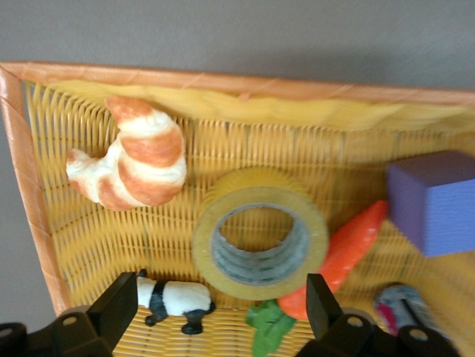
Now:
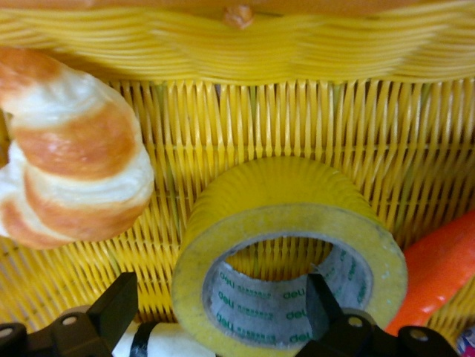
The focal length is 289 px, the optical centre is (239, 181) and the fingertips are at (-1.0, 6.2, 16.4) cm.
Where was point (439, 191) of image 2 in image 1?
[354, 195]
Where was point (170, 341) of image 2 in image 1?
[179, 289]
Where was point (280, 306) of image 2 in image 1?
[256, 265]
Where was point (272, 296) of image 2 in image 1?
[251, 259]
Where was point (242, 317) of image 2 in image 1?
[231, 266]
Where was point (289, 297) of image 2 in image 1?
[262, 260]
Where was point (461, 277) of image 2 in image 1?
[364, 245]
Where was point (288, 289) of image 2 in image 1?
[262, 256]
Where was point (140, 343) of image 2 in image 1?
[158, 291]
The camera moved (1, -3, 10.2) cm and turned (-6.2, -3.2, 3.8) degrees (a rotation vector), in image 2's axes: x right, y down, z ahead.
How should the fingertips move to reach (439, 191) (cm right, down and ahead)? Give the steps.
Same point in image 1: (354, 195)
Lens distortion: small
With the camera's turn undone = (354, 195) rotated by (6.2, 3.2, -3.8) degrees = (373, 155)
Shift in x = 373 - 439 = -66 px
Pixels from centre = 373 - 239 = 134 px
Depth = (focal length * move right - pixels from centre * move ahead) / shift = (289 * 1 - 134 * 10.2) / (-66) = (289 - 1366.8) / (-66) = -1077.8 / (-66) = 16.3 cm
Right of the camera: about 11.4 cm
Down from the camera: about 0.6 cm
From the fingertips = (right, down, depth) - fingertips = (11.4, 0.6, 16.3) - (-1.0, 6.2, 16.4) = (12.4, -5.6, -0.1) cm
If I closed now, would that point be between the fingertips? no
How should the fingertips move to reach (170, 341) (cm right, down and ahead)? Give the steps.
Same point in image 1: (179, 289)
Lens distortion: small
With the camera's turn undone = (179, 289) rotated by (6.2, 3.2, -3.8) degrees = (203, 257)
Shift in y = 257 - 341 = -84 px
Pixels from centre = 257 - 181 = 76 px
Depth = (focal length * move down - pixels from centre * move ahead) / shift = (289 * (-3) - 76 * 10.2) / (-84) = (-867 - 775.2) / (-84) = -1642.2 / (-84) = 19.6 cm
Right of the camera: about -4.8 cm
Down from the camera: about 11.0 cm
From the fingertips = (right, down, depth) - fingertips = (-4.8, 11.0, 19.6) - (-1.0, 6.2, 16.4) = (-3.8, 4.8, 3.2) cm
If I closed now, would that point be between the fingertips? no
